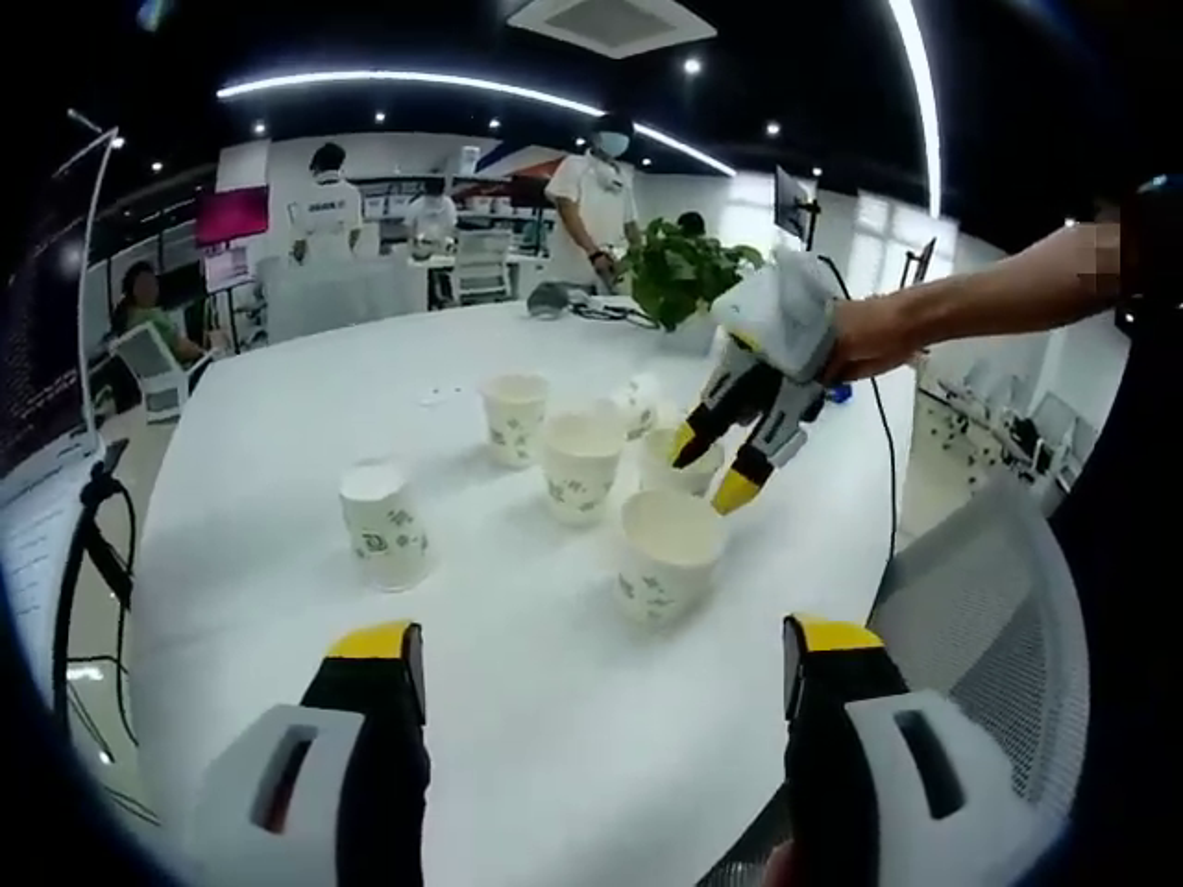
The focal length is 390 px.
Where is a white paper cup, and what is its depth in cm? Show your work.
Location: (675, 536)
Edge pixels: (622, 555), (716, 562)
Size in the image = √((716 − 622)² + (562 − 555)²) = 94 px
Actual size ≈ 5.9 cm
Depth = focal length × actual size / size in the image = 390 × 5.9 / 94 = 24.5 cm
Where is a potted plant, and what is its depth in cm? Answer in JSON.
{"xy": [679, 268], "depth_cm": 75.6}
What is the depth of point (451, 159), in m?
3.882
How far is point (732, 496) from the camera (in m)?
0.289
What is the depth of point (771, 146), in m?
3.776
